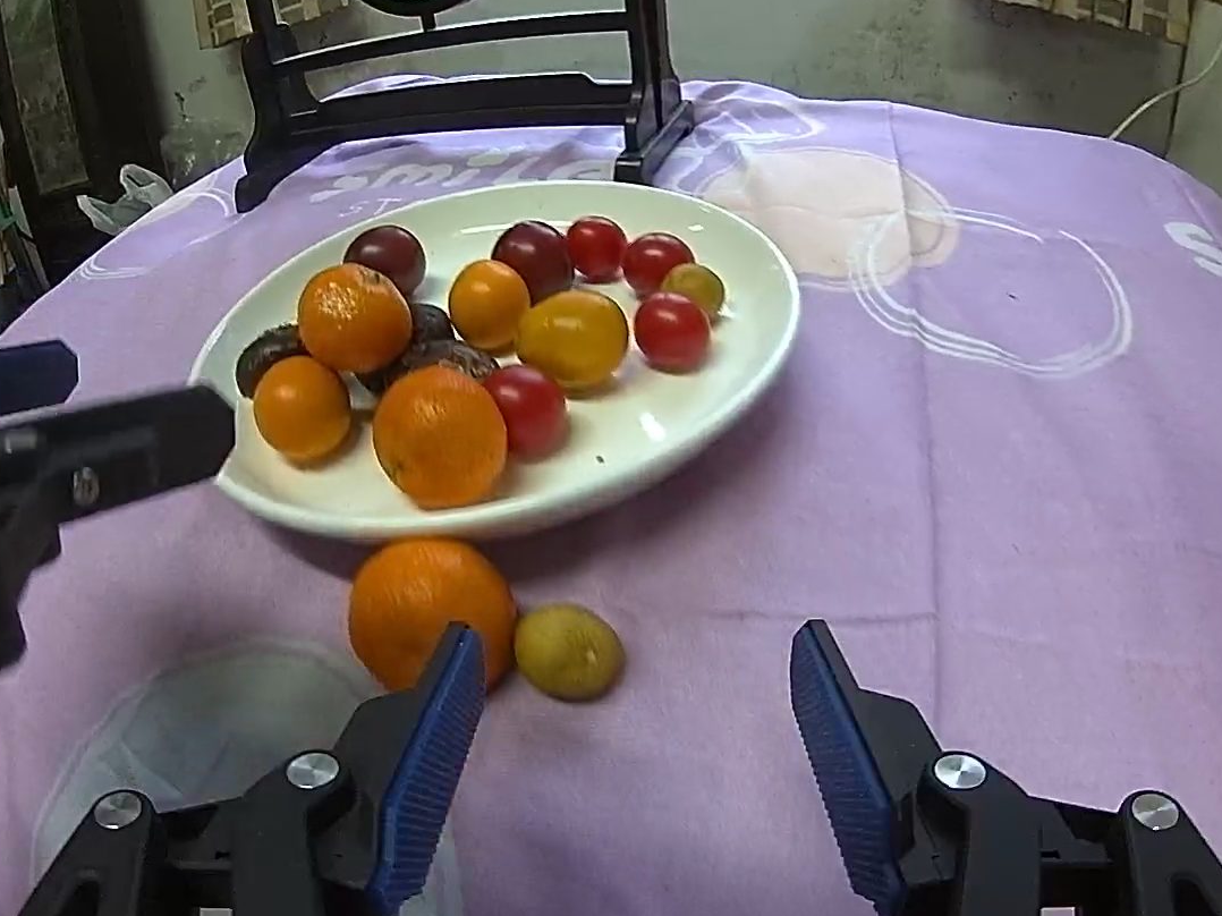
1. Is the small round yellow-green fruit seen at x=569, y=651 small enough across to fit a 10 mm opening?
no
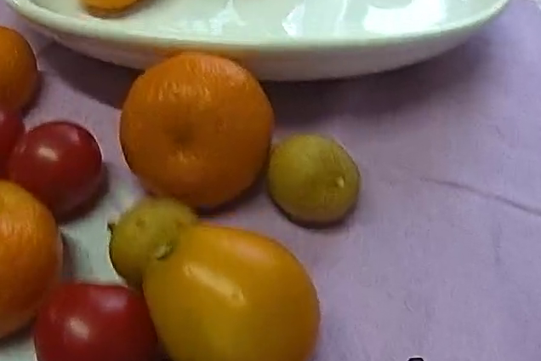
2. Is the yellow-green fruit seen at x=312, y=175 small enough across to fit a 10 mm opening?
no
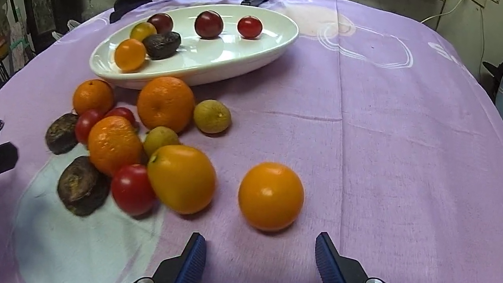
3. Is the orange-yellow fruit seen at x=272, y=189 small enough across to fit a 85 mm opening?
yes
